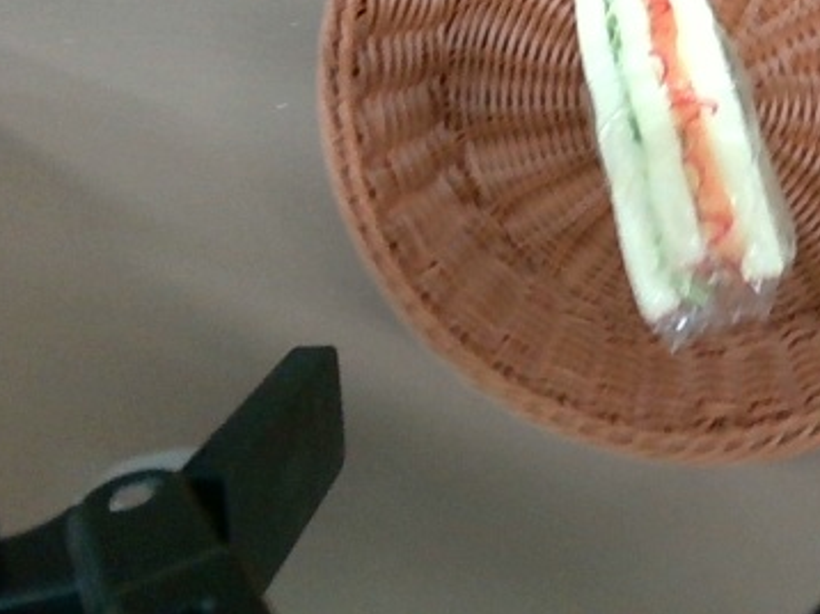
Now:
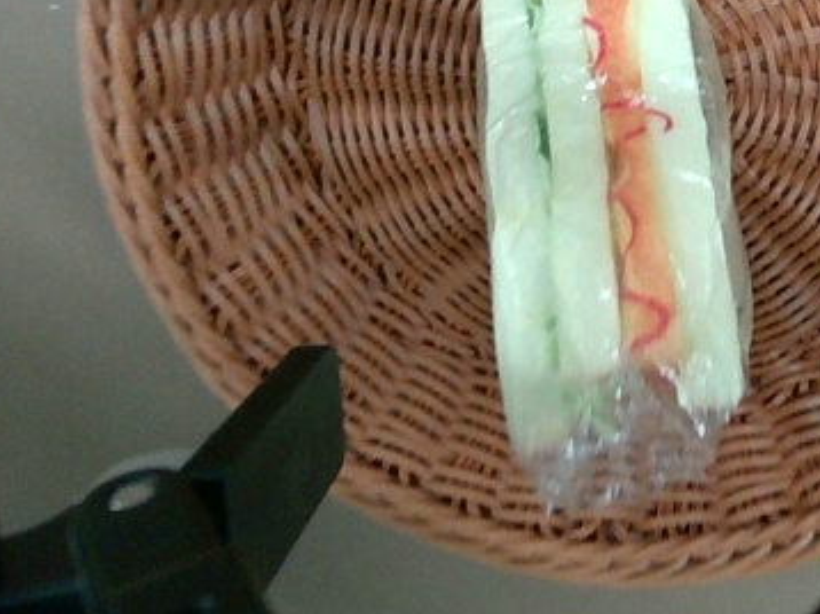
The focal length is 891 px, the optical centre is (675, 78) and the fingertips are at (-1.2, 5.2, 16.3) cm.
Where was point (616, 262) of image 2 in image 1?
[693, 198]
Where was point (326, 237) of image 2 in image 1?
[488, 241]
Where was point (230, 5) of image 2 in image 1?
[408, 84]
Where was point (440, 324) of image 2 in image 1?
[576, 298]
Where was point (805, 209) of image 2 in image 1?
out of view
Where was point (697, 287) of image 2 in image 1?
[745, 204]
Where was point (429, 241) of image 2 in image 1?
[561, 236]
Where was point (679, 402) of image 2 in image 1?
[743, 277]
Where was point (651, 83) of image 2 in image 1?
[699, 85]
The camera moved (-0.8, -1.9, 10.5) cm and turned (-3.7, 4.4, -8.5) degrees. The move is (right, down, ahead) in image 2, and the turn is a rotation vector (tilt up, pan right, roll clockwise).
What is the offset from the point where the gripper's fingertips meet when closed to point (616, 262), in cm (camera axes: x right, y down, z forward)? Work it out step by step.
Same point in image 1: (693, 198)
Lens distortion: small
Without the rotation = (693, 198) rotated by (3.7, -4.4, 8.5) degrees = (611, 136)
Disparity in y = 136 - 262 = -126 px
Pixels from centre = 136 - 78 = 58 px
Depth = (focal length × move down - pixels from centre × move ahead) / disparity = (891 × (-1.9) - 58 × 10.5) / (-126) = (-1692.9 - 609) / (-126) = -2301.9 / (-126) = 18.3 cm
Right of the camera = (x - centre x) × depth / focal length = (616 - 675) × 18.3 / 891 = -1.2 cm
Down from the camera = (y - centre y) × depth / focal length = (262 - 78) × 18.3 / 891 = 3.8 cm
From the fingertips = (right, down, depth) - fingertips = (-1.2, 3.8, 18.3) - (-1.2, 5.2, 16.3) = (0.0, -1.4, 2.0) cm
Between the fingers? no
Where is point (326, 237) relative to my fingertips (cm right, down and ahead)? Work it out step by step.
Same point in image 1: (488, 241)
Lens distortion: small
Without the rotation = (488, 241) rotated by (3.7, -4.4, 8.5) degrees = (399, 150)
Disparity in y = 150 - 237 = -87 px
Pixels from centre = 150 - 78 = 72 px
Depth = (focal length × move down - pixels from centre × move ahead) / disparity = (891 × (-1.9) - 72 × 10.5) / (-87) = (-1692.9 - 756) / (-87) = -2448.9 / (-87) = 28.1 cm
Right of the camera = (x - centre x) × depth / focal length = (326 - 675) × 28.1 / 891 = -11.0 cm
Down from the camera = (y - centre y) × depth / focal length = (237 - 78) × 28.1 / 891 = 5.0 cm
From the fingertips = (right, down, depth) - fingertips = (-11.0, 5.0, 28.1) - (-1.2, 5.2, 16.3) = (-9.8, -0.2, 11.8) cm
Between the fingers? no
